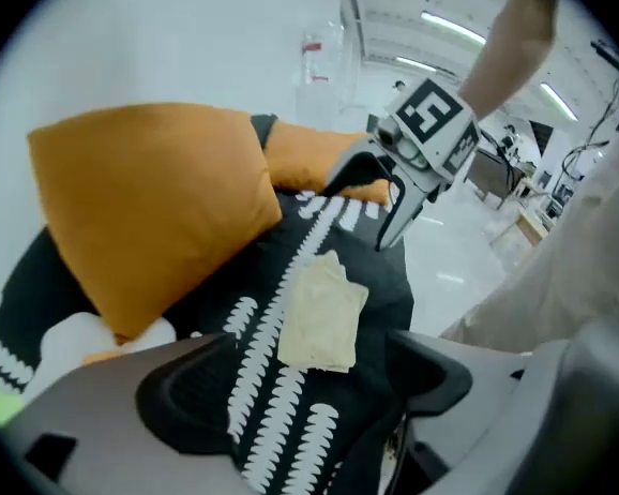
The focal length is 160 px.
The difference in camera distance, the surface at column 329, row 117 minus the surface at column 328, row 163, is 43.9 centimetres.
The difference in camera distance, the surface at column 360, row 179 minus the surface at column 406, row 198, is 6.9 centimetres.
The difference in camera distance, the surface at column 337, row 223 minus the surface at column 192, row 148, is 24.9 centimetres.
